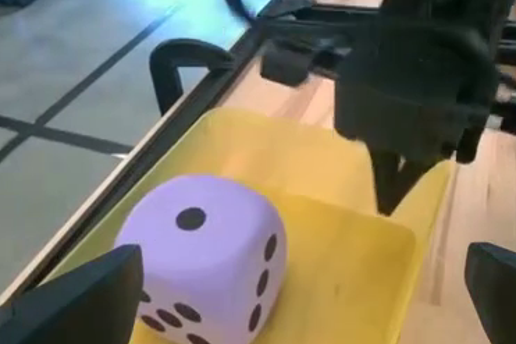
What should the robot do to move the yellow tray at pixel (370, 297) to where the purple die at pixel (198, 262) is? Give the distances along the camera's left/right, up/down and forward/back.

Left by 0.10 m, up by 0.04 m and back by 0.07 m.

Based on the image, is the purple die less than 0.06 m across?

No.

